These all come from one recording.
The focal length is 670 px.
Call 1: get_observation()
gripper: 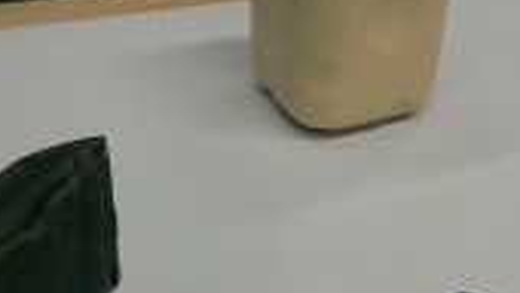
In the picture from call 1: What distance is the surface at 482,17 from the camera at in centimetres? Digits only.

48.2

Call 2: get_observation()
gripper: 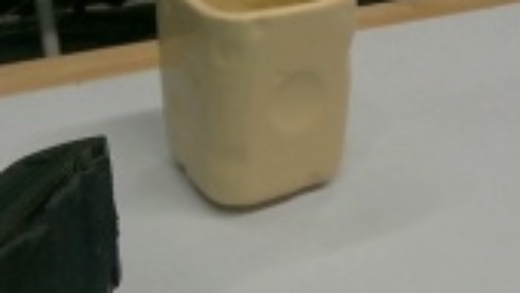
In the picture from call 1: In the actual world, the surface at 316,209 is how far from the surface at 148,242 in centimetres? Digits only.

7.4

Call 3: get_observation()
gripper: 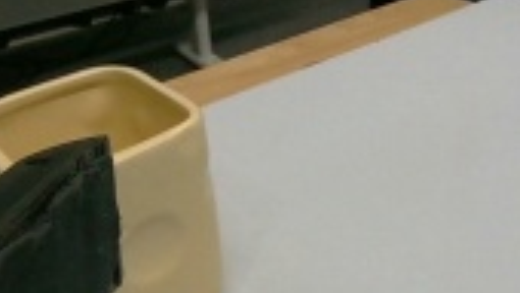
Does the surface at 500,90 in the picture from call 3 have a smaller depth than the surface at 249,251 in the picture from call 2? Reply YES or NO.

NO.

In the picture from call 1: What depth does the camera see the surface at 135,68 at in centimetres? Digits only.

40.5

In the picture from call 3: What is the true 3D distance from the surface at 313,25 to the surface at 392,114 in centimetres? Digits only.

185.0

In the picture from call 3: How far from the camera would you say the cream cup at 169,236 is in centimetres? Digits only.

28.9

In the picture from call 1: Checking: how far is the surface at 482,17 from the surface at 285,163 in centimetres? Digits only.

24.3

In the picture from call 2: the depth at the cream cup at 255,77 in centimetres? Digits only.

31.0

